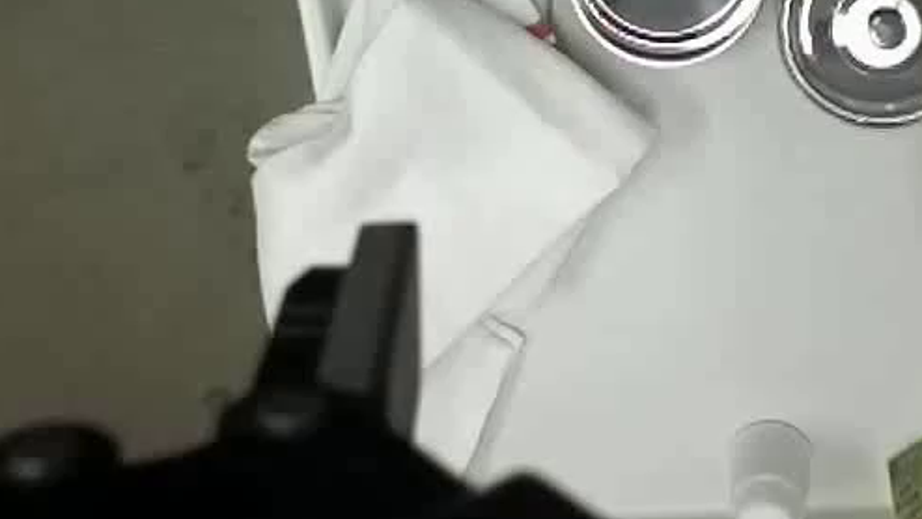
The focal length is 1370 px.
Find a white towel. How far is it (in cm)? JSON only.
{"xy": [463, 135], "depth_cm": 66.8}
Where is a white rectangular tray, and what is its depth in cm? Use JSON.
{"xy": [788, 288], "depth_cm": 71.8}
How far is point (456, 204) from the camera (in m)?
0.676
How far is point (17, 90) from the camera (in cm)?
166.0
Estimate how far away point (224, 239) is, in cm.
164.9
